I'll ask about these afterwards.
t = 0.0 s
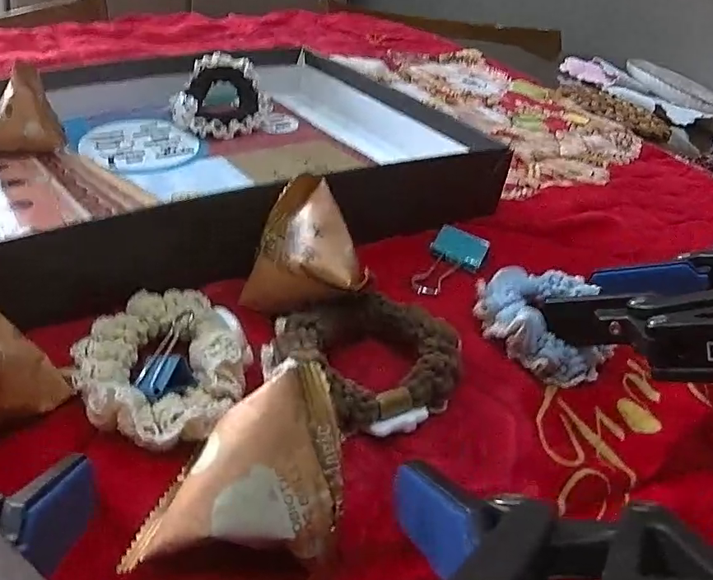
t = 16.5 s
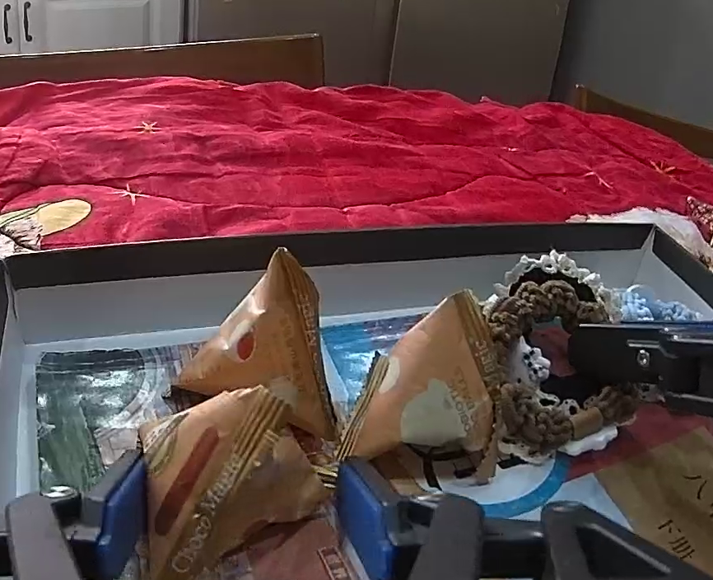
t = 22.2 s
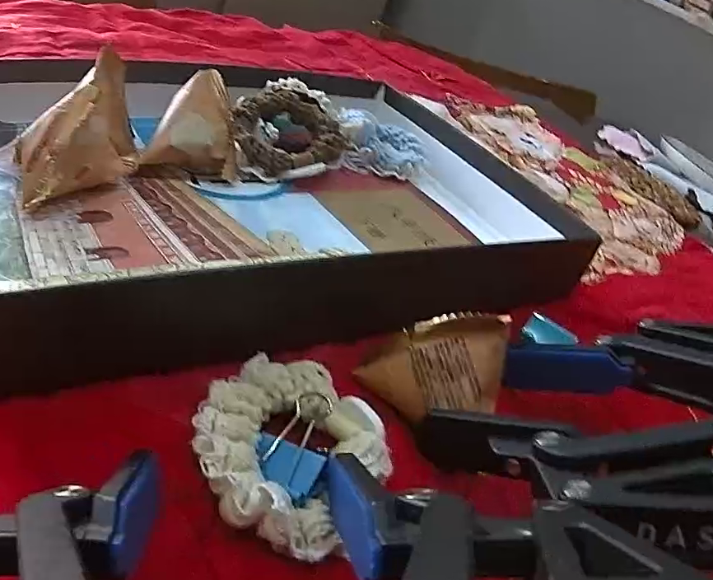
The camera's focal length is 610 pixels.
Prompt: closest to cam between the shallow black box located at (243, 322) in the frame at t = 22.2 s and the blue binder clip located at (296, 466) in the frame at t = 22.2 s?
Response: The blue binder clip, I think.

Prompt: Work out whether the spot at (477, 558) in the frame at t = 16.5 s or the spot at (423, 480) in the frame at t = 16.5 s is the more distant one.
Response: I think the spot at (423, 480) in the frame at t = 16.5 s.

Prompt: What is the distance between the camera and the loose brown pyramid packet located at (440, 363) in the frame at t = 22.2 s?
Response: Maybe 20.8cm.

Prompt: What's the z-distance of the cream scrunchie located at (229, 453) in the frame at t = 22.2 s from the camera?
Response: About 16.2cm from the camera.

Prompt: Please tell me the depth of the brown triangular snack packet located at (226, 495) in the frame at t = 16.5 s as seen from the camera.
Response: 13.7cm, roughly.

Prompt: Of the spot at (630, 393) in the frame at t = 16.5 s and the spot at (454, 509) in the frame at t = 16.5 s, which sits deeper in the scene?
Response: It would be the spot at (630, 393) in the frame at t = 16.5 s.

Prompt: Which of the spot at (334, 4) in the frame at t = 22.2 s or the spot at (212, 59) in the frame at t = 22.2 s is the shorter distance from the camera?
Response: It looks like the spot at (212, 59) in the frame at t = 22.2 s is nearer.

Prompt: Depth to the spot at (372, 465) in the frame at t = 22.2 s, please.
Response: It's about 17.8cm away.

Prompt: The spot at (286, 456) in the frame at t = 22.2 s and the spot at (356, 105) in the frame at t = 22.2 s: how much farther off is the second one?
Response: The spot at (356, 105) in the frame at t = 22.2 s sits 26.5cm further back.

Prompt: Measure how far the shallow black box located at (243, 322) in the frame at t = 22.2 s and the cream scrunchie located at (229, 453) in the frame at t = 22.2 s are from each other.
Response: Roughly 5.2cm in a straight line.

